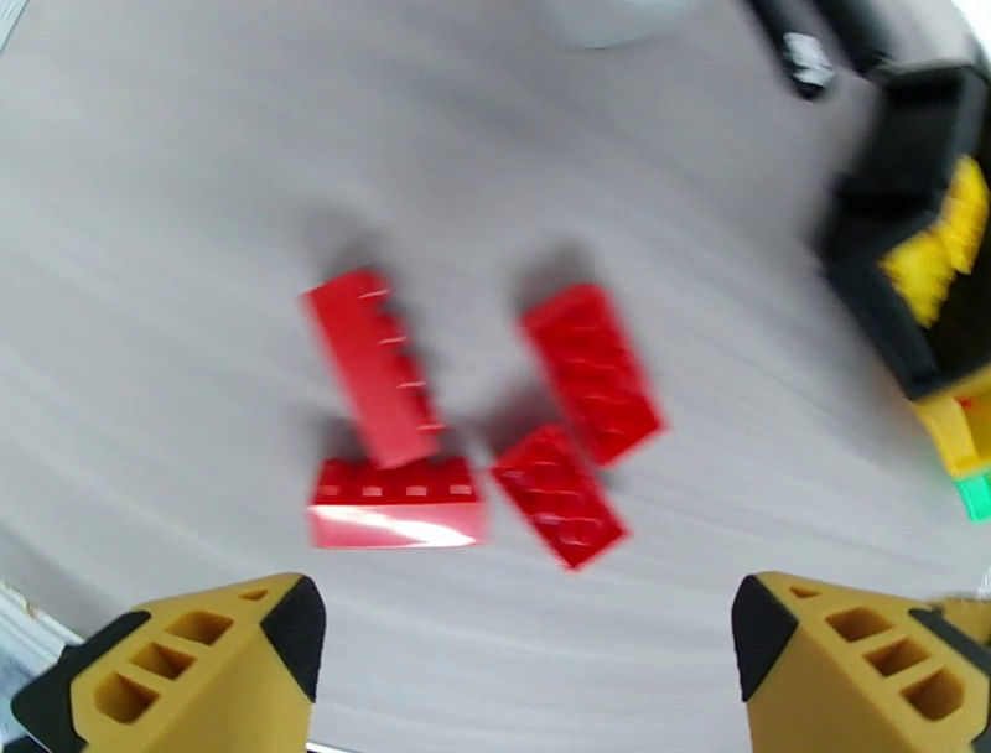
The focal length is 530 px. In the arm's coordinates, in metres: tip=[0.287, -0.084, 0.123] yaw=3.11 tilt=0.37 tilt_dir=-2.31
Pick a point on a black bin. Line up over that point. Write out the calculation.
Black bin: pixel (899, 235)
Spot straight below the gripper: (441, 431)
Gap right in the picture ~ 0.175 m
Gap up in the picture ~ 0.088 m
Picture right, in the arm's axes = (cos(yaw), sin(yaw)) = (cos(3.11), sin(3.11)) = (-1.000, 0.032)
Picture up, in the arm's axes = (-sin(yaw), cos(yaw)) = (-0.032, -1.000)
Move = gap right * picture right + gap up * picture up = 0.175 * (-1.000, 0.032) + 0.088 * (-0.032, -1.000) = (-0.178, -0.082) m
Target = tip + move = (0.287, -0.084) + (-0.178, -0.082) = (0.109, -0.166) m
Length of the move = sqrt((-0.178)**2 + (-0.082)**2) = 0.196 m
Lined up before moving (within 0.02 m)? 0.196 >= 0.02, so no
